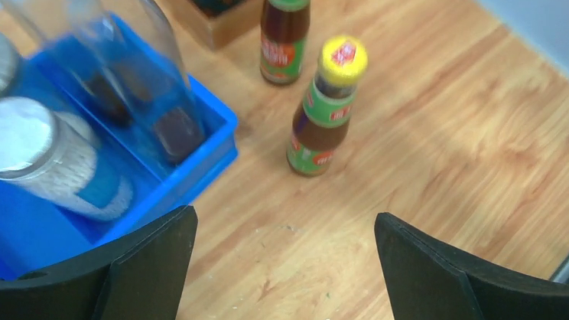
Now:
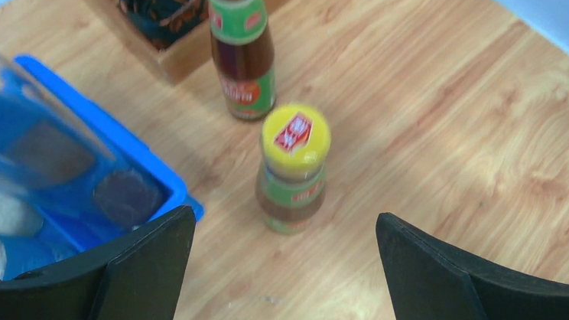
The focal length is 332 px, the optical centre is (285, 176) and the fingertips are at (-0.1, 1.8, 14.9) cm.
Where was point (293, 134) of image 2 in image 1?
[343, 54]
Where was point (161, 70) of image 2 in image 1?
[207, 37]
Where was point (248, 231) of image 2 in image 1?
[274, 173]
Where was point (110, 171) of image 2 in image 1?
[166, 109]
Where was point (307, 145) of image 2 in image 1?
[352, 64]
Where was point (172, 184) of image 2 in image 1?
[224, 114]
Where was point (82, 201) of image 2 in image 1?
[140, 133]
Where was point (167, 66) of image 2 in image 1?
[214, 33]
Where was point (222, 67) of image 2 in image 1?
[267, 31]
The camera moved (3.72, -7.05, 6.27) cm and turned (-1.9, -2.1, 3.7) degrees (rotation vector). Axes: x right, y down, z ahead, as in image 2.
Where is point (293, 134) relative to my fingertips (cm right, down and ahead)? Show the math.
Same point in image 1: (343, 54)
Lens distortion: small
Without the rotation = (343, 54) rotated by (1.9, 2.1, -3.7) degrees = (348, 36)
Disparity in y = 36 - 134 = -98 px
Pixels from centre = 36 - 176 = -140 px
Depth = (focal length * move down - pixels from centre * move ahead) / disparity = (332 * (-7.05) - (-140) * 6.27) / (-98) = (-2340.6 - (-877.8)) / (-98) = -1462.8 / (-98) = 14.9 cm
Right of the camera = (x - centre x) * depth / focal length = (293 - 285) * 14.9 / 332 = 0.4 cm
Down from the camera = (y - centre y) * depth / focal length = (134 - 176) * 14.9 / 332 = -1.9 cm
Offset = (right, down, depth) - fingertips = (0.4, -1.9, 14.9) - (-0.1, 1.8, 14.9) = (0.5, -3.7, 0.0) cm
Between the fingers? no
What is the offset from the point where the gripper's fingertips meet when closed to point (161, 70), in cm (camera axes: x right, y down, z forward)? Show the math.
Same point in image 1: (207, 37)
Lens distortion: small
Without the rotation = (207, 37) rotated by (1.9, 2.1, -3.7) degrees = (210, 30)
Disparity in x = 210 - 161 = 49 px
Pixels from centre = 210 - 285 = -75 px
Depth = (focal length * move right - pixels from centre * move ahead) / disparity = (332 * 3.72 - (-75) * 6.27) / 49 = (1235.04 - (-470.25)) / 49 = 1705.29 / 49 = 34.8 cm
Right of the camera ≈ -13.2 cm
Down from the camera ≈ -11.2 cm
Offset = (right, down, depth) - fingertips = (-13.2, -11.2, 34.8) - (-0.1, 1.8, 14.9) = (-13.1, -13.0, 19.9) cm
Between the fingers? no
